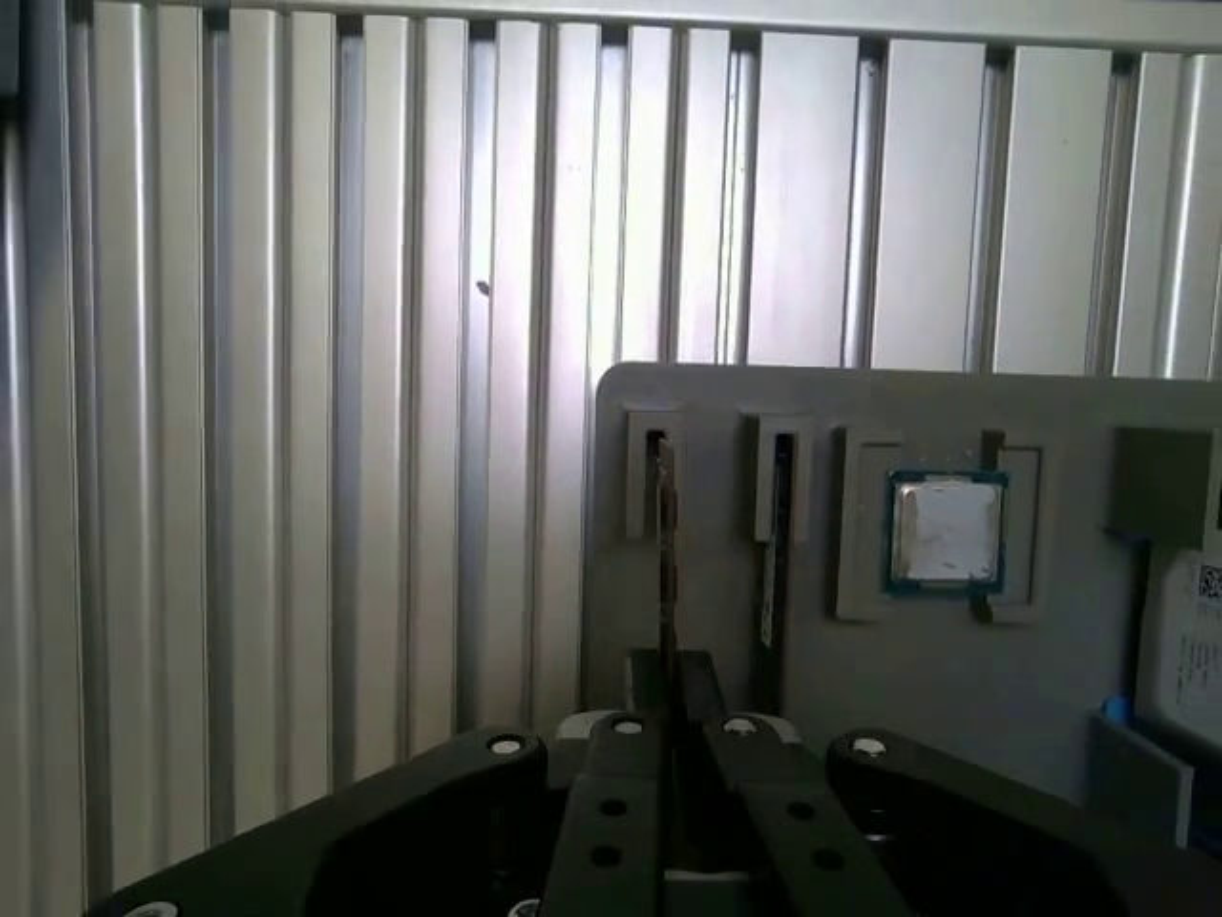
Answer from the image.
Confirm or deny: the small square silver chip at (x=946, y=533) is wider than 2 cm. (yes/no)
Yes
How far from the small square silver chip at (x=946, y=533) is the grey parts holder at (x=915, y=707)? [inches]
That's roughly 2.3 in.
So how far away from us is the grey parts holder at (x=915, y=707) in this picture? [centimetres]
23.8 cm from the camera.
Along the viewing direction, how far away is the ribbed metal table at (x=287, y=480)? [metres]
It's about 0.235 m away.
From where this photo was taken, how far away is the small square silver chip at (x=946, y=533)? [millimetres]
It's 220 mm away.
